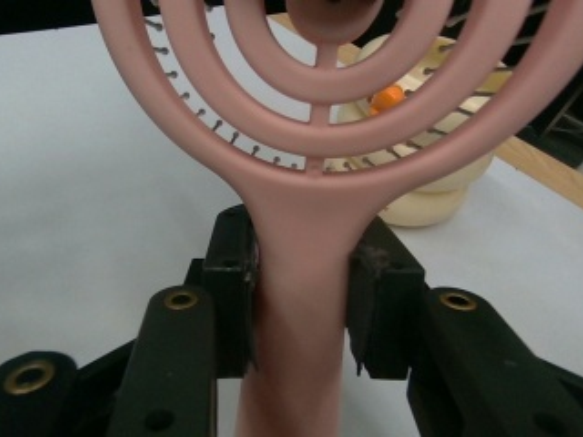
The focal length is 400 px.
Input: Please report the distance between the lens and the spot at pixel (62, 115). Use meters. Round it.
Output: 0.29 m
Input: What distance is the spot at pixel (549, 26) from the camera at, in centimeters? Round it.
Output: 7 cm
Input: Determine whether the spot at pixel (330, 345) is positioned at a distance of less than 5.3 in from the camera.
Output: yes
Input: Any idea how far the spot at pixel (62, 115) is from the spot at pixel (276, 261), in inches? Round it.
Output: 11 in
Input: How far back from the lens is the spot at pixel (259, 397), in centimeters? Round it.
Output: 9 cm
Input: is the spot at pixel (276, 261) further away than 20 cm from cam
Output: no
